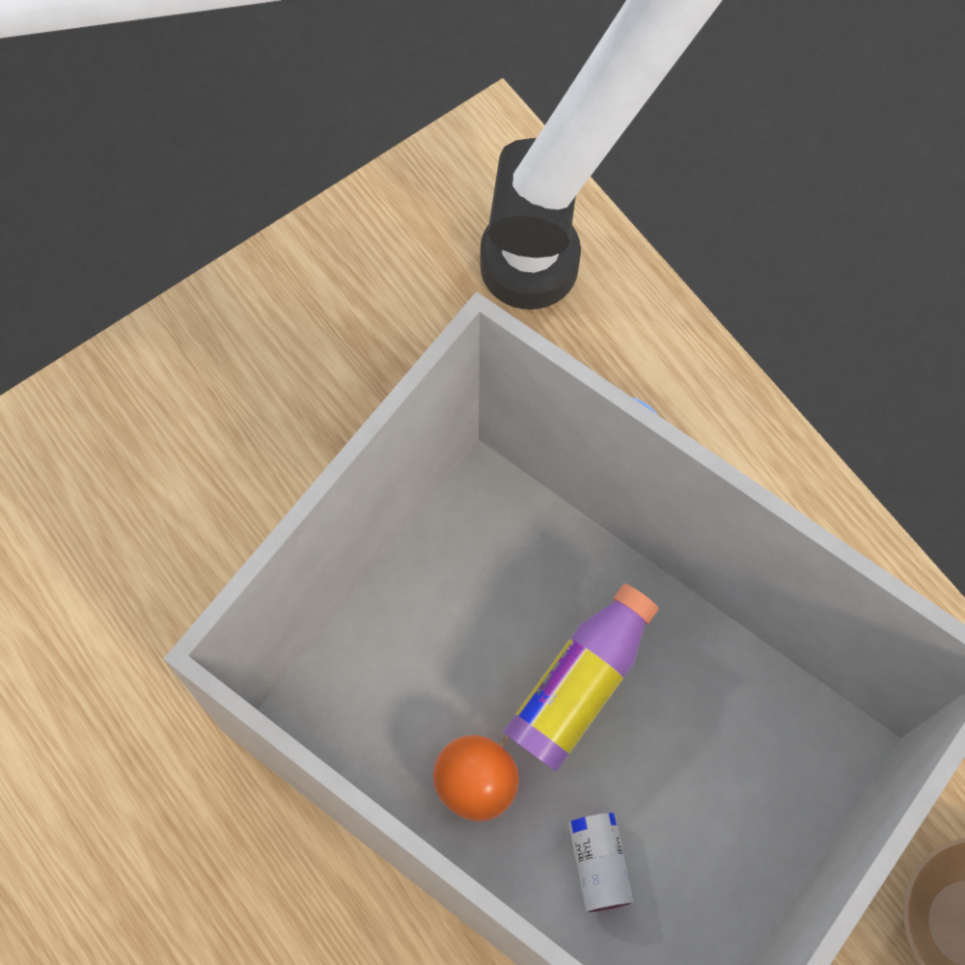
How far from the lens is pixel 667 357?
1186mm

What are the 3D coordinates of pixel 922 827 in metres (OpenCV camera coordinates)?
(0.309, 0.243, 1.061)

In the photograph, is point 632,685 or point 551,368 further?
point 632,685

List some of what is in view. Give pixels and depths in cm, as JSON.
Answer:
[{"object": "bottle", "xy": [582, 678], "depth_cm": 101.8}]

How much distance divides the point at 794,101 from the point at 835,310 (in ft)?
1.198

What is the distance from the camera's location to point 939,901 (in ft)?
3.412

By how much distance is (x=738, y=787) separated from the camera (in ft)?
3.502

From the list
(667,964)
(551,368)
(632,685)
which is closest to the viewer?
(551,368)

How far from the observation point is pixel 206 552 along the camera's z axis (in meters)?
1.129

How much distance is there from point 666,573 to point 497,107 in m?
0.426

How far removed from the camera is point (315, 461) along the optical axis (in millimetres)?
1154

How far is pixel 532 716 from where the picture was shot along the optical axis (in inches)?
40.06

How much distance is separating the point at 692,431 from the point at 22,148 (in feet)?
5.024

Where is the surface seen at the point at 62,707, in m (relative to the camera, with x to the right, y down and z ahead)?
(-0.303, 0.162, 1.087)

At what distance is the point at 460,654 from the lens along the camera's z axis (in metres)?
1.100

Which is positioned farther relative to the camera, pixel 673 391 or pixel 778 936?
pixel 673 391

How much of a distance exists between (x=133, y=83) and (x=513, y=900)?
1713 millimetres

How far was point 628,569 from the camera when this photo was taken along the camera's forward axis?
112.3cm
